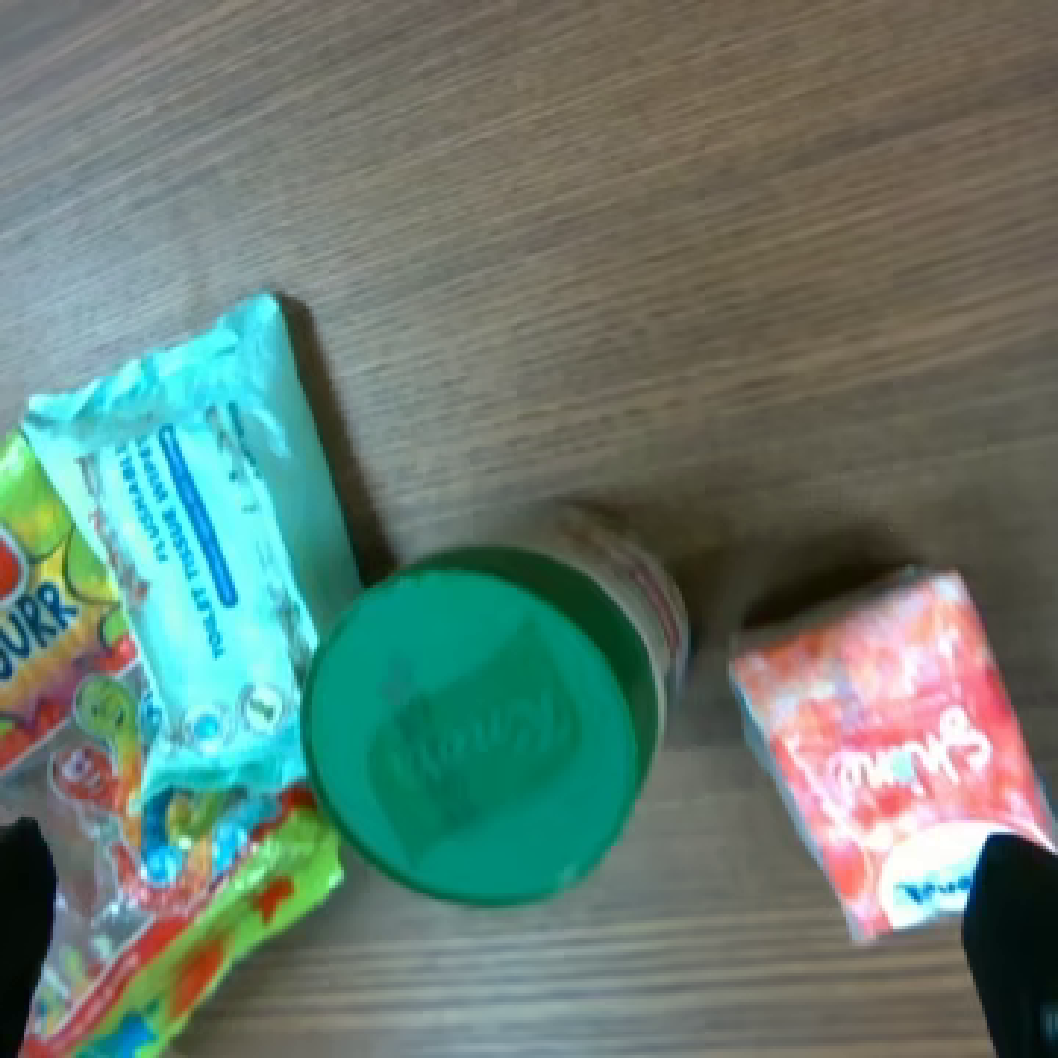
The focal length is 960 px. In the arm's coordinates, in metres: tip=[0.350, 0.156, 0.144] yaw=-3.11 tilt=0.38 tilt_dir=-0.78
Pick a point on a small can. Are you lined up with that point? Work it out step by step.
Small can: pixel (495, 677)
Spot straight below the gripper: (630, 652)
Offset right in the picture ~ -0.023 m
Offset up in the picture ~ -0.005 m
Picture right, in the arm's axes = (cos(yaw), sin(yaw)) = (cos(-3.11), sin(-3.11)) = (-1.000, -0.032)
Picture up, in the arm's axes = (-sin(yaw), cos(yaw)) = (0.032, -1.000)
Move = offset right * picture right + offset up * picture up = -0.023 * (-1.000, -0.032) + (-0.005) * (0.032, -1.000) = (0.023, 0.006) m
New position = tip + move = (0.350, 0.156) + (0.023, 0.006) = (0.373, 0.162) m
Length of the move = sqrt(0.023**2 + 0.006**2) = 0.024 m
Lined up (within 0.02 m)? 0.024 >= 0.02, so no
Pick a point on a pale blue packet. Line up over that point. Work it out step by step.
Pale blue packet: pixel (174, 445)
Spot straight below the gripper: (630, 652)
Offset right in the picture ~ -0.123 m
Offset up in the picture ~ 0.031 m
Picture right, in the arm's axes = (cos(yaw), sin(yaw)) = (cos(-3.11), sin(-3.11)) = (-1.000, -0.032)
Picture up, in the arm's axes = (-sin(yaw), cos(yaw)) = (0.032, -1.000)
Move = offset right * picture right + offset up * picture up = -0.123 * (-1.000, -0.032) + 0.031 * (0.032, -1.000) = (0.124, -0.027) m
New position = tip + move = (0.350, 0.156) + (0.124, -0.027) = (0.474, 0.129) m
Length of the move = sqrt(0.124**2 + (-0.027)**2) = 0.127 m
Lined up to begin with (within 0.02 m)? 0.127 >= 0.02, so no
